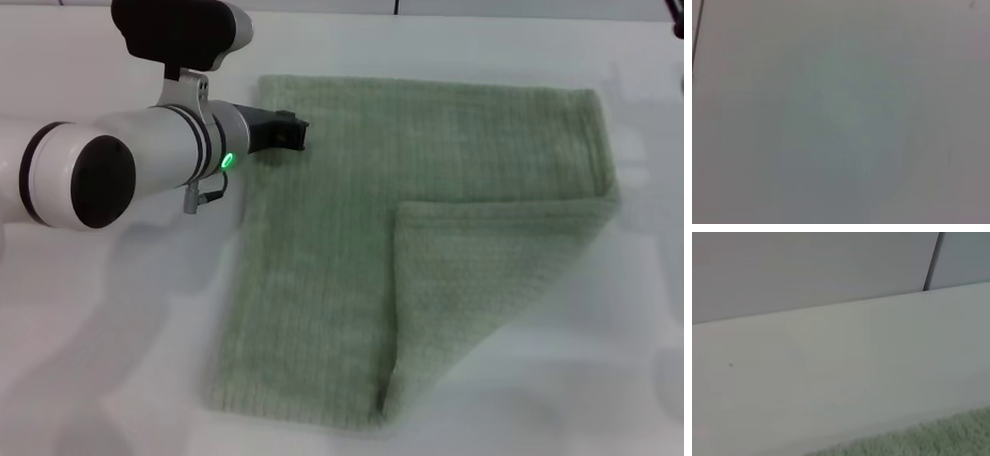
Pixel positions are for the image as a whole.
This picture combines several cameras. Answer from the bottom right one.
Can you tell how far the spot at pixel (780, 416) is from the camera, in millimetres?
253 mm
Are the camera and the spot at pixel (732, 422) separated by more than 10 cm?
yes
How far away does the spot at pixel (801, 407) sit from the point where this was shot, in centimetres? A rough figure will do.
26 cm
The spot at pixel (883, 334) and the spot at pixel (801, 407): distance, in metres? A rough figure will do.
0.08 m
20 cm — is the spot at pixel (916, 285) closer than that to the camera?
no
